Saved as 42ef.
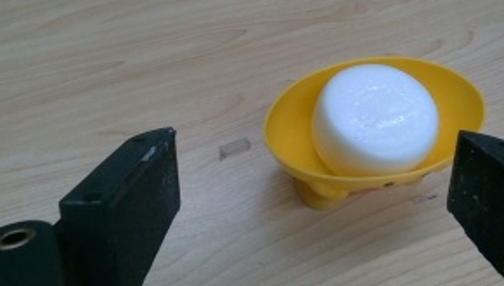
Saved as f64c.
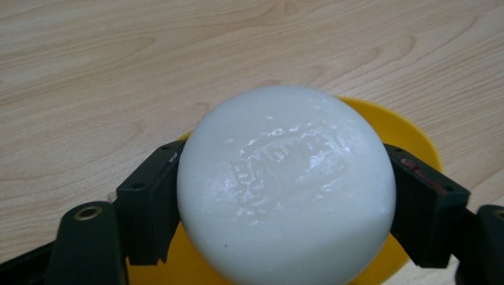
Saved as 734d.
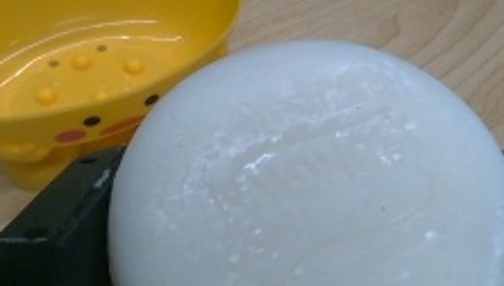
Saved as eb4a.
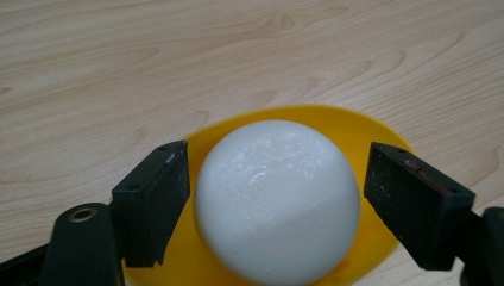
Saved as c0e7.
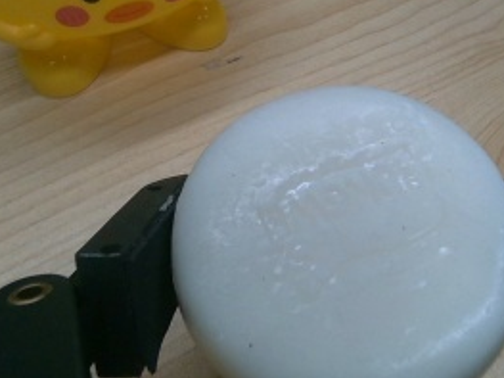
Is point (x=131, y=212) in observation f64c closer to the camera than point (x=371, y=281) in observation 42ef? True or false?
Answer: true
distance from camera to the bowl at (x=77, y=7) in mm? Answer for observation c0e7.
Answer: roughly 138 millimeters
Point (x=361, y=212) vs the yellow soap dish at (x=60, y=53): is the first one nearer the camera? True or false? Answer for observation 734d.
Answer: true
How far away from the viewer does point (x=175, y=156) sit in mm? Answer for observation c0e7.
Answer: roughly 164 millimeters
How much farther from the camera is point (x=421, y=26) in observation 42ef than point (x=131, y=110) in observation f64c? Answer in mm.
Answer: 149 millimeters
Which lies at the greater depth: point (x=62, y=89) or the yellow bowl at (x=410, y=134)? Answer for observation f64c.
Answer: point (x=62, y=89)
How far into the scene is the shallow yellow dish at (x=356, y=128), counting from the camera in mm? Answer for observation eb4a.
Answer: roughly 105 millimeters
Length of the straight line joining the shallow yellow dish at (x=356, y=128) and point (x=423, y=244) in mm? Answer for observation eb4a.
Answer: roughly 49 millimeters
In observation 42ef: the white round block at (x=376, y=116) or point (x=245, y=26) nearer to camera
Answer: the white round block at (x=376, y=116)
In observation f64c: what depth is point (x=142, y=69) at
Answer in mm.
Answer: roughly 170 millimeters
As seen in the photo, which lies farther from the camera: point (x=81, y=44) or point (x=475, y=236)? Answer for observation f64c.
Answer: point (x=81, y=44)
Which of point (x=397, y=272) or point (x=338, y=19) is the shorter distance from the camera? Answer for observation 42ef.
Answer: point (x=397, y=272)
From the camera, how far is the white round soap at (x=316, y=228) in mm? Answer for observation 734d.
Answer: roughly 70 millimeters
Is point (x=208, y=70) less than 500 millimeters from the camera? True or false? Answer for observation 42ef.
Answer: true
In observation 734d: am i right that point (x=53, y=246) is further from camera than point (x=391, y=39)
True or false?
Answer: false
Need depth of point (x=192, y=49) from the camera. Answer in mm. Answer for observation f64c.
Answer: roughly 179 millimeters
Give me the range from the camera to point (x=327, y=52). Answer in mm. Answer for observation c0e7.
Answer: roughly 190 millimeters
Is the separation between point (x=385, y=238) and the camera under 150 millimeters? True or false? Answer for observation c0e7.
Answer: true
